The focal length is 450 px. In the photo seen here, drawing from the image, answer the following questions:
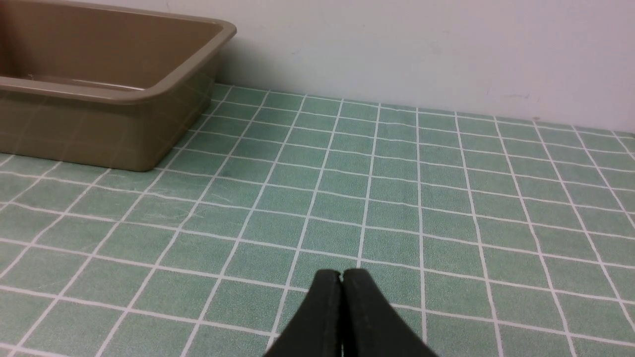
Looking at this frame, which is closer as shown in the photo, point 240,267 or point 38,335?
point 38,335

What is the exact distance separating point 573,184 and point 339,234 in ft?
0.904

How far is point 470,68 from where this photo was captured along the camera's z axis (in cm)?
55.9

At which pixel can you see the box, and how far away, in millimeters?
[98, 124], 376 millimeters

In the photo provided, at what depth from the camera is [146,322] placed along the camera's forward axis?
28.7cm

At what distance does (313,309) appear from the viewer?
86 millimetres

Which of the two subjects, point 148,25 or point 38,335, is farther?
point 148,25

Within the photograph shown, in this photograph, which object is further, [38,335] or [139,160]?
[139,160]

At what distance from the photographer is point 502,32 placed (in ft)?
1.731

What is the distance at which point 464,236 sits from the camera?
0.389m

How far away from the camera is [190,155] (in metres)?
0.444

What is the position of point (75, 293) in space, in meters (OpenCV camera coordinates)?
(-0.161, 0.072, 0.299)

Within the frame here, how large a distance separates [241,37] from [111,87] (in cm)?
17.3

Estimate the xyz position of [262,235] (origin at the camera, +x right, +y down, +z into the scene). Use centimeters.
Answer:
(-4.5, 4.1, 36.3)

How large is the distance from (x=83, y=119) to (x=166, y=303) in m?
0.178

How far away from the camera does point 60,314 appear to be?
28.5 centimetres

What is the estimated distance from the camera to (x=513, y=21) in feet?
1.701

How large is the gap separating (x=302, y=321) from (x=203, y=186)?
1.121ft
